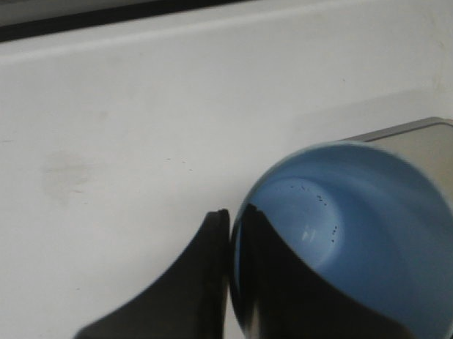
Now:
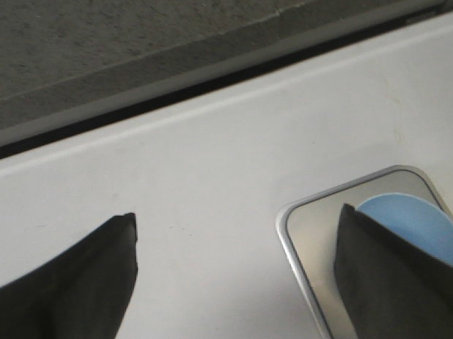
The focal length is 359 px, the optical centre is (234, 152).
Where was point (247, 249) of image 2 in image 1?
hidden
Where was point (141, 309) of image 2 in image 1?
[132, 245]
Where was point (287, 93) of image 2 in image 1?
[320, 17]
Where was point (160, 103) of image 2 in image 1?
[165, 7]
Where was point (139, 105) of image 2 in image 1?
[139, 5]
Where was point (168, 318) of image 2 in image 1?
[163, 257]
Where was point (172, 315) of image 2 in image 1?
[168, 254]
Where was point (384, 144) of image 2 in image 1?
[420, 93]
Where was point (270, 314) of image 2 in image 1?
hidden
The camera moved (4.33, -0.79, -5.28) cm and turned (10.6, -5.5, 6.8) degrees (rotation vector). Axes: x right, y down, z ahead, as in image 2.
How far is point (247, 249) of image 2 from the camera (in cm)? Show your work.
In image 1: hidden, so can't triangulate
Depth ≈ 34.6 cm
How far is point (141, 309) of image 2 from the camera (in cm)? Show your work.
In image 1: (132, 245)
Lens distortion: small
Corrected for the turn = (132, 245) rotated by (-10.6, 5.5, -6.8) degrees = (179, 328)
Parallax in x = 179 - 141 = 38 px
Pixels from centre = 179 - 234 = -55 px
Depth = (focal length * move right - pixels from centre * move ahead) / parallax = (359 * 4.33 - (-55) * (-5.28)) / 38 = (1554.47 - 290.4) / 38 = 1264.07 / 38 = 33.3 cm
